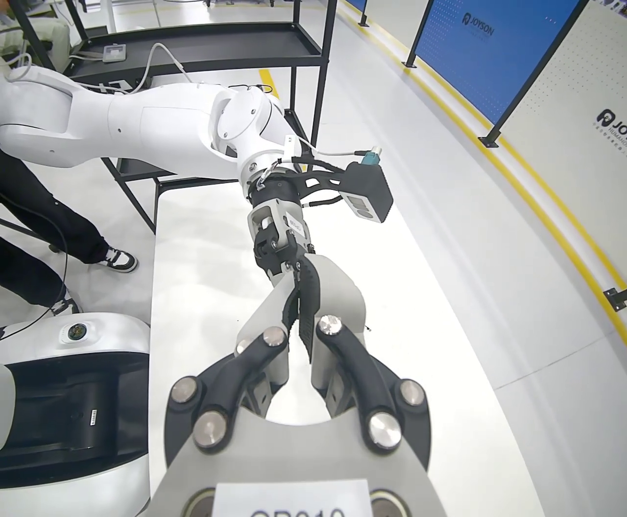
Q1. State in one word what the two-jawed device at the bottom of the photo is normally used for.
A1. Gripping

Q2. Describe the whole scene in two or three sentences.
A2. A gripper in the foreground reaches over a white table towards a second gripper on the end of a white robot arm. A black shelved rack stands behind the arm, and someone's legs in dark trousers are visible on the left. On the right, blue and white partition panels stand along a pale floor marked with yellow lines.

Q3. Distance of the black metal rack at (195, 50) from the lens (mm)? Leave out the unit.
A3. 718

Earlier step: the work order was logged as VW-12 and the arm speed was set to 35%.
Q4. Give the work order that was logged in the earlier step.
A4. The work order was logged as VW-12.

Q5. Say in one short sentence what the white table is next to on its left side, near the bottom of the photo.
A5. The white table is next to a white and black piece of equipment.

